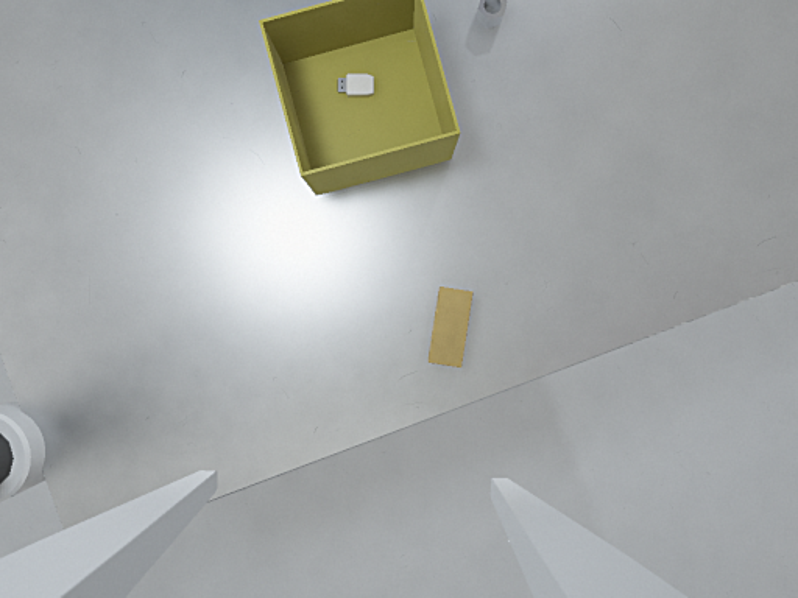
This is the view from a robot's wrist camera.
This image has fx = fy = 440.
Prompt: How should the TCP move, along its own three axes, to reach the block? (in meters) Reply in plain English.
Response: Travel 0.062 m right, 0.025 m up and 0.298 m forward.

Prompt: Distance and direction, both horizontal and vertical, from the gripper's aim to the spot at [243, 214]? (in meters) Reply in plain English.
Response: Move 0.139 m left and 0.137 m up to align with the spot at [243, 214].

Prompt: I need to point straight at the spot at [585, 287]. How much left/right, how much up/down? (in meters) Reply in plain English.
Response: Roughly 0.197 m right and 0.064 m up.

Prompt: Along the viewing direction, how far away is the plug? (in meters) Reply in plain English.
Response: About 0.426 m.

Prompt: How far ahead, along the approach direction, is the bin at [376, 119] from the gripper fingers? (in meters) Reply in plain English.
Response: 0.313 m more.

